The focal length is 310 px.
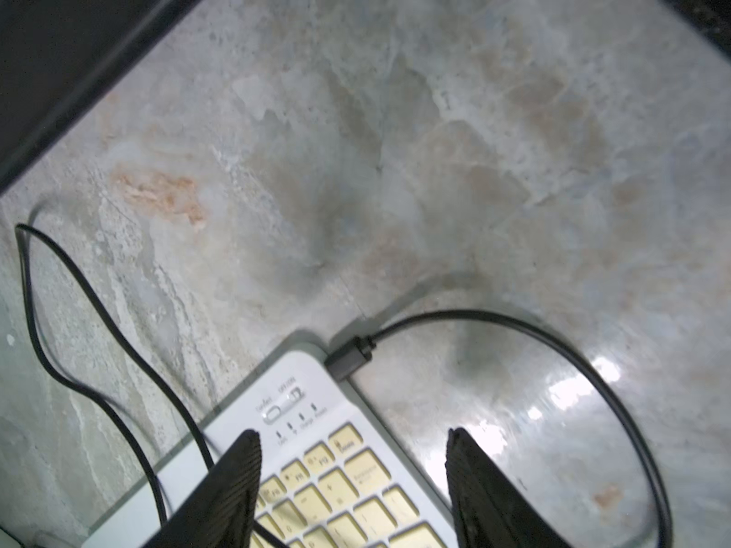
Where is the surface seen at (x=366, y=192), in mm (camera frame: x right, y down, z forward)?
(0, -29, 117)

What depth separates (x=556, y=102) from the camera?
0.324 ft

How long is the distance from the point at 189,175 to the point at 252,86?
0.047 m

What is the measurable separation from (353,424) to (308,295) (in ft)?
0.188

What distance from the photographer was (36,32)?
105 millimetres

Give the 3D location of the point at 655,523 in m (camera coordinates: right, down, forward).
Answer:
(0.103, 0.083, 0.116)

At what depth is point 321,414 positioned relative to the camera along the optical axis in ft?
0.455

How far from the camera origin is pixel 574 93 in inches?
3.84

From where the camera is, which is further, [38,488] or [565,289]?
[38,488]

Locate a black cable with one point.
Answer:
(462, 312)

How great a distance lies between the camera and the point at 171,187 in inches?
5.43

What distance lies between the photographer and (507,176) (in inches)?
4.14

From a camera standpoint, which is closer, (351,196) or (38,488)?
(351,196)

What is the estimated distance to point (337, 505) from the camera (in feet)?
0.482

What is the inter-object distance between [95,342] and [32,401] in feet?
0.292

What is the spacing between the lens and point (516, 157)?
0.104m

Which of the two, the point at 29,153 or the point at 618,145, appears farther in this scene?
the point at 29,153

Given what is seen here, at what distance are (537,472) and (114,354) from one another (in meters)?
0.218
